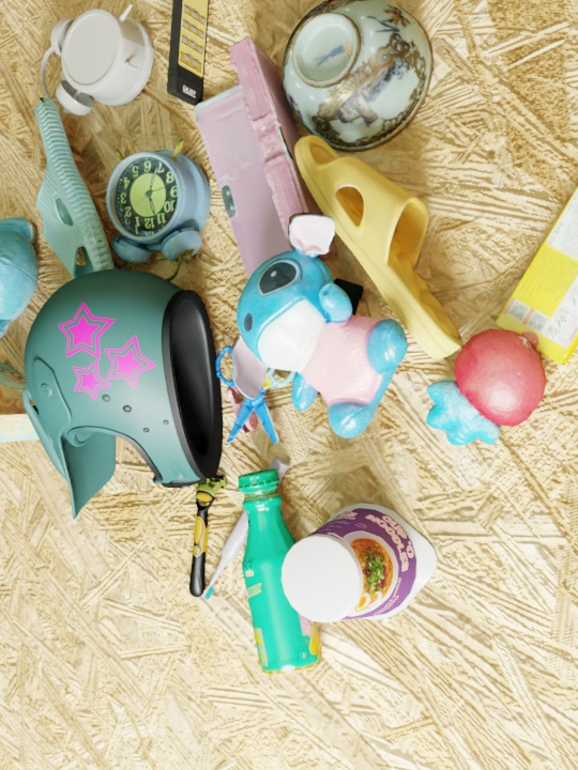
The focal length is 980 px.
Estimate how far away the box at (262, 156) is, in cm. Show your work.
Edges: (246, 38), (249, 275)
True span parallel to the image plane ~ 25.3 cm
Span in the image = sqrt((249 - 246)**2 + (275 - 38)**2) = 237 px
Distance = focal length * true span / span in the image = 980 * 25.3 / 237 = 104.6 cm
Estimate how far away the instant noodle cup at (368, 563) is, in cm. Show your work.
Edges: (282, 563), (436, 563)
True span parallel to the image plane ~ 15.3 cm
Span in the image = 436 - 282 = 154 px
Distance = focal length * true span / span in the image = 980 * 15.3 / 154 = 97.4 cm
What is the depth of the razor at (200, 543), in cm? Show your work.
Edges: (215, 475), (193, 596)
True span parallel to the image plane ~ 14.0 cm
Span in the image = sqrt((215 - 193)**2 + (596 - 475)**2) = 123 px
Distance = focal length * true span / span in the image = 980 * 14.0 / 123 = 111.5 cm
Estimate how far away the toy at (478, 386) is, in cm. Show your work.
Edges: (428, 386), (545, 386)
True span parallel to the image plane ~ 11.3 cm
Span in the image = 545 - 428 = 117 px
Distance = focal length * true span / span in the image = 980 * 11.3 / 117 = 94.6 cm
